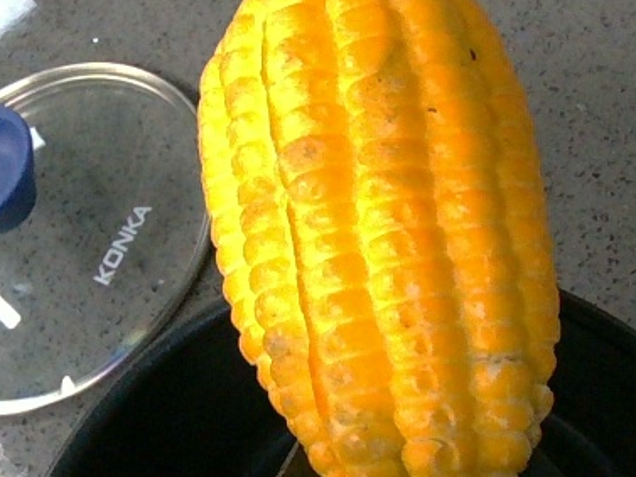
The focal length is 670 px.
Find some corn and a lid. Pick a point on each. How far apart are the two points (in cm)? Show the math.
Corn: at (373, 186), depth ≈ 7.7 cm
Lid: at (43, 243), depth ≈ 29.3 cm
Gap in the image plane ≈ 13.8 cm
Depth gap = 29.3 - 7.7 = 21.6 cm
Distance = √(gap in the image plane² + depth gap²) = √(13.8² + 21.6²) = 25.6 cm
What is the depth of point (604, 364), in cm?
15.4
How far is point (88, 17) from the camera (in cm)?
35.0
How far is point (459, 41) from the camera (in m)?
0.082
